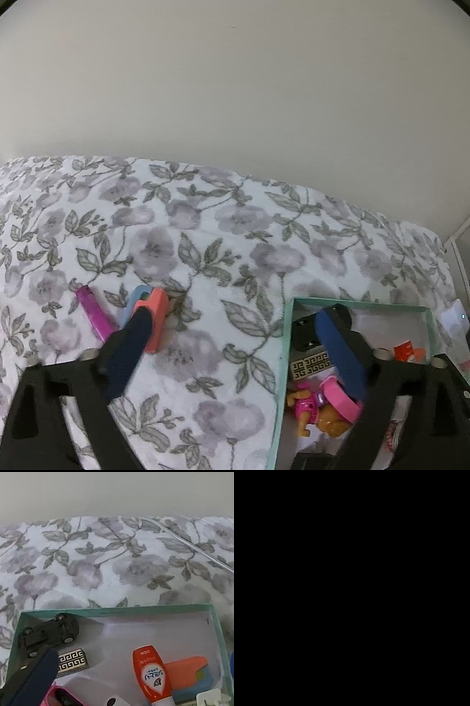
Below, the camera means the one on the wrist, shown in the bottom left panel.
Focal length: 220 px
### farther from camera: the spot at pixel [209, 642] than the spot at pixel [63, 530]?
No.

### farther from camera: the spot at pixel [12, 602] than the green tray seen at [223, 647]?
Yes.

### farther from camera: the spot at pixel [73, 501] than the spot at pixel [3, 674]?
Yes.

